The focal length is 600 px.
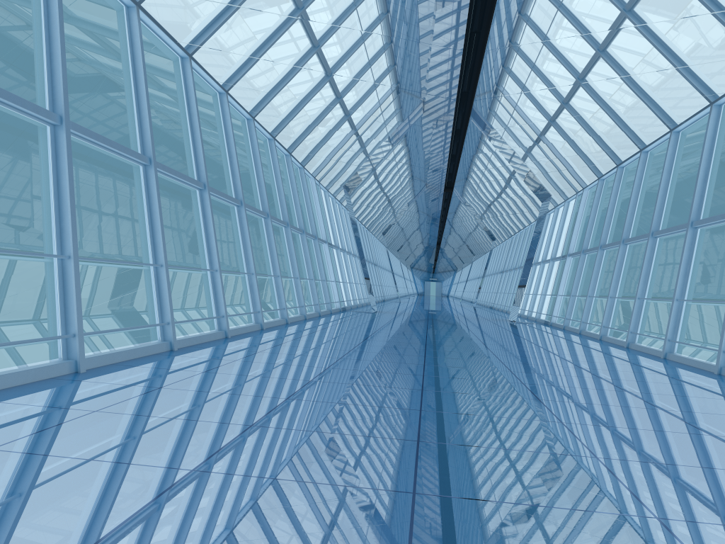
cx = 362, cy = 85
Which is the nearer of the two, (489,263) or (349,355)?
(349,355)

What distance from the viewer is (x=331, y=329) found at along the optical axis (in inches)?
469

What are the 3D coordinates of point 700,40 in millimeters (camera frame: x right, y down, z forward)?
(4397, -577, 7796)

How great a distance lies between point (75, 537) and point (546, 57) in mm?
6755

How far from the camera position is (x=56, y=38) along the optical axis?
6233 millimetres

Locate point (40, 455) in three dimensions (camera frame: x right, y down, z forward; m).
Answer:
(-1.52, 1.74, 2.83)

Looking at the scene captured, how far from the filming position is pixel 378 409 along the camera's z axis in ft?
14.3

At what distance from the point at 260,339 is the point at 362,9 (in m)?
5.34

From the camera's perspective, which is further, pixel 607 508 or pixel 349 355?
pixel 349 355

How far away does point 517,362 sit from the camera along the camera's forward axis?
8.03m

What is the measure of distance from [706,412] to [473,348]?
4.85 metres

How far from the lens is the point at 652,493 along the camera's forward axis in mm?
2823

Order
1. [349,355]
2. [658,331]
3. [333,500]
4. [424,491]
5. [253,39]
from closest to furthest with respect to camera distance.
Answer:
1. [333,500]
2. [424,491]
3. [349,355]
4. [253,39]
5. [658,331]

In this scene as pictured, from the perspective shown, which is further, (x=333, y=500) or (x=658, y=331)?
(x=658, y=331)

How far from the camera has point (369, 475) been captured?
9.27 ft

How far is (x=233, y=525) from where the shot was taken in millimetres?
2162

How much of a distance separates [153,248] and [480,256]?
175 feet

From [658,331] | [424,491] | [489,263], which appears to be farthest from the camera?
[489,263]

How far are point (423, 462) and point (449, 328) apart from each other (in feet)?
40.1

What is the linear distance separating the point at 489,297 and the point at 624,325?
1282 cm

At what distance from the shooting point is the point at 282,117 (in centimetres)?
1334

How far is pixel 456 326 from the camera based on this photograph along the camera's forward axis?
15288 mm

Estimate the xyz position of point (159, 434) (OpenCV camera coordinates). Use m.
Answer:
(-1.12, 1.93, 3.32)
